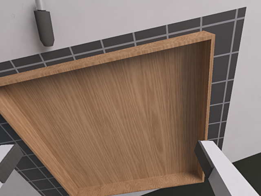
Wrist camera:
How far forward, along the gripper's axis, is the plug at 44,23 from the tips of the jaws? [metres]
Around 0.129 m

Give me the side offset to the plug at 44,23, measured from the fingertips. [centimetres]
Left by 8.1 cm

